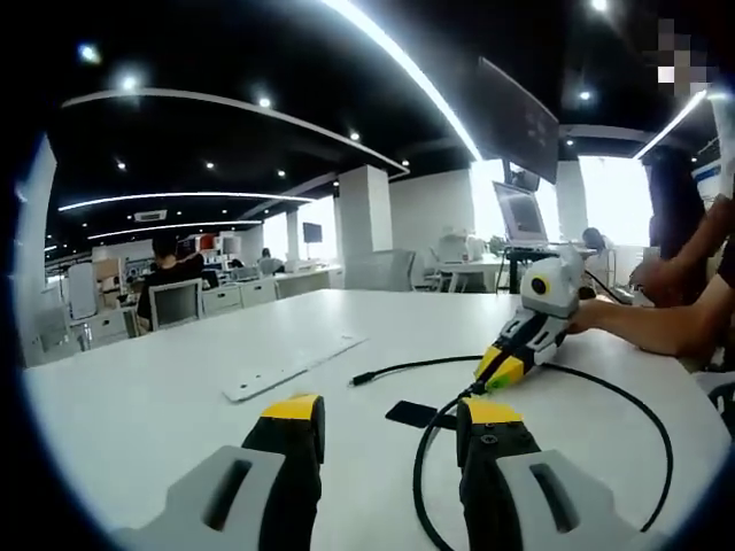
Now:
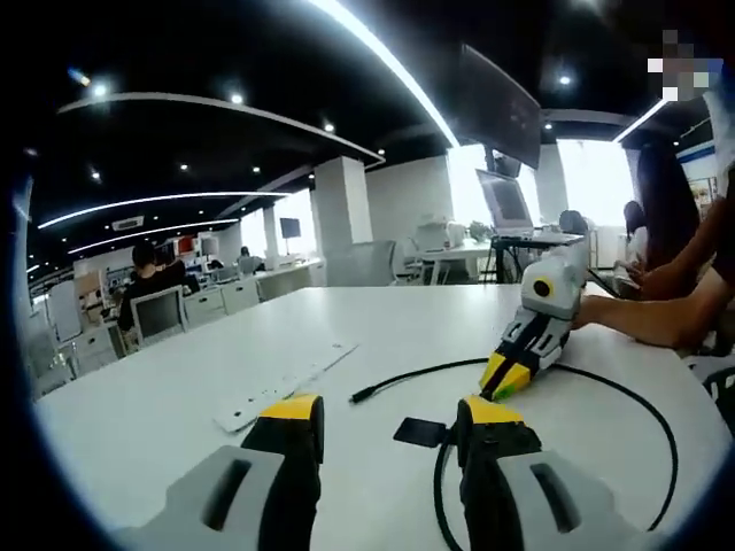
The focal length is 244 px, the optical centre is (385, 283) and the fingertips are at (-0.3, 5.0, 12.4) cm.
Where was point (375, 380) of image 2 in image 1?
[376, 368]
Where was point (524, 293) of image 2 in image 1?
[523, 292]
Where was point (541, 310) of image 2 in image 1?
[539, 309]
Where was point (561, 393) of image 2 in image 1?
[556, 390]
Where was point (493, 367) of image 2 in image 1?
[488, 359]
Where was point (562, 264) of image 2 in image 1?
[559, 264]
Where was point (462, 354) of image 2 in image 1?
[463, 351]
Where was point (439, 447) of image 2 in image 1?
[427, 426]
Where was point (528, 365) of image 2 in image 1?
[522, 358]
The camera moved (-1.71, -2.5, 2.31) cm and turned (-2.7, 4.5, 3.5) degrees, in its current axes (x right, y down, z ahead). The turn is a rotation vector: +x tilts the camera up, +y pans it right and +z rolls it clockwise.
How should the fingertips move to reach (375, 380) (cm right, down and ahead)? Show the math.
Same point in image 1: (376, 368)
Lens distortion: too large to triangulate
Estimated depth ≈ 31.0 cm
Right of the camera ≈ -1.4 cm
Down from the camera ≈ 13.1 cm
From the fingertips = (right, down, depth) - fingertips = (-1.4, 13.1, 31.0) - (-0.3, 5.0, 12.4) = (-1.1, 8.1, 18.6) cm
Between the fingers? no
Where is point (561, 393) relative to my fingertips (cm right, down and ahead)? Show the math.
Same point in image 1: (556, 390)
Lens distortion: too large to triangulate
Estimated depth ≈ 20.2 cm
Right of the camera ≈ 19.9 cm
Down from the camera ≈ 12.5 cm
From the fingertips = (right, down, depth) - fingertips = (19.9, 12.5, 20.2) - (-0.3, 5.0, 12.4) = (20.2, 7.5, 7.8) cm
Between the fingers? no
